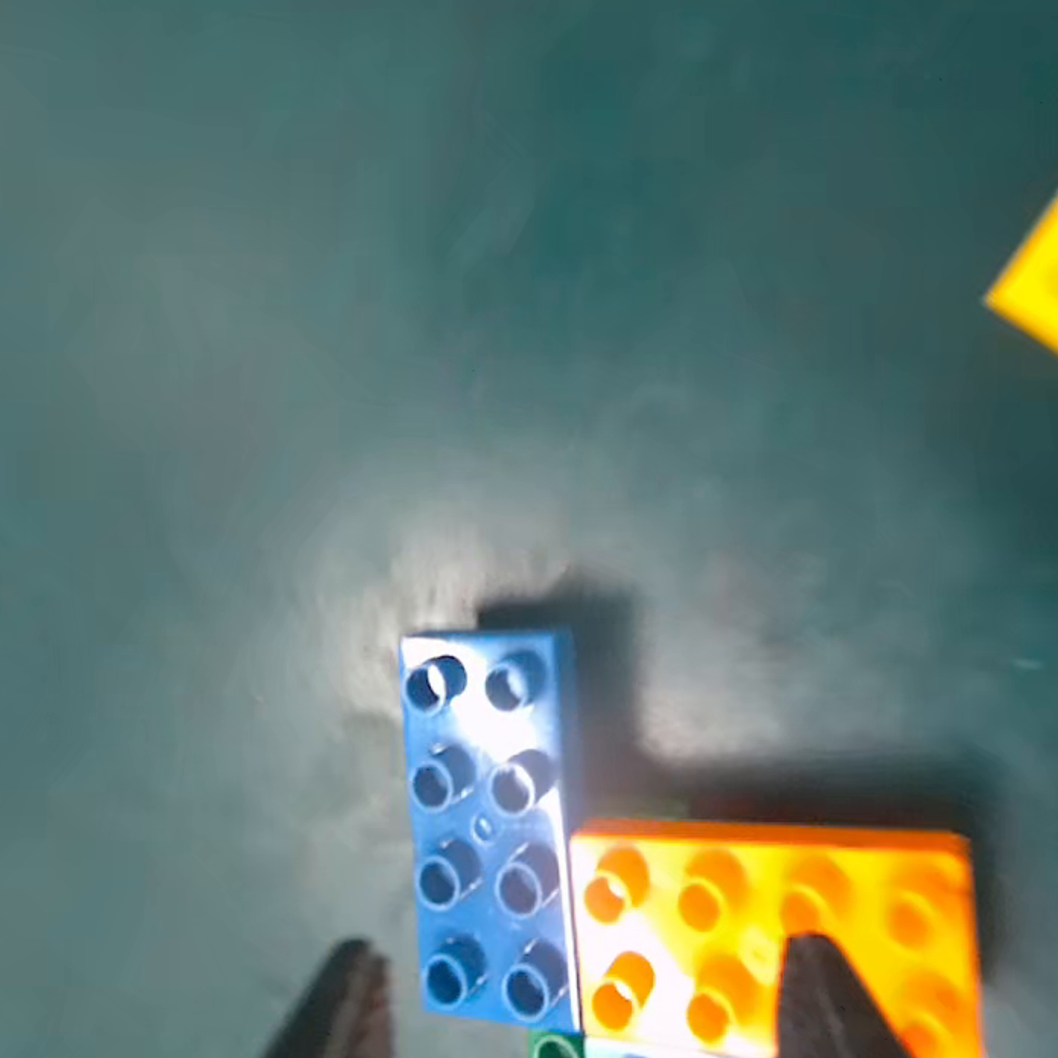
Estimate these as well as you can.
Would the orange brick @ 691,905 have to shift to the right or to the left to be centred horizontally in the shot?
Left
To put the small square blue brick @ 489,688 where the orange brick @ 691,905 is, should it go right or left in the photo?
Right
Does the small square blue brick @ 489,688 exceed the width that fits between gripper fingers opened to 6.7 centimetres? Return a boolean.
False
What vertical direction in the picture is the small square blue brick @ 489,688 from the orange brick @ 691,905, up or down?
Up
